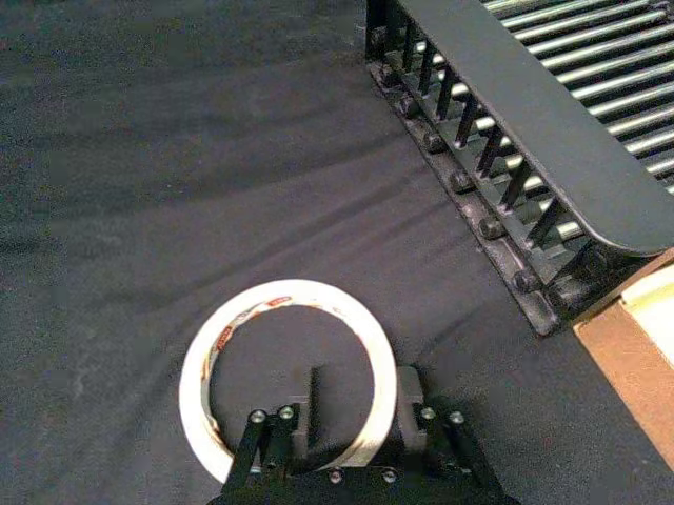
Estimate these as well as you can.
Prompt: Give the depth of the spot at (98, 429) relative to the camera. (in mm) Reply in plain English.
Response: Roughly 179 millimetres.

Prompt: Estimate the distance from the camera to the spot at (475, 190). (in mm) Reply in plain English.
Response: About 221 millimetres.

Prompt: What's the distance from my viewpoint to the spot at (654, 86), in mm? Reply in plain English.
Response: Looks like 260 millimetres.

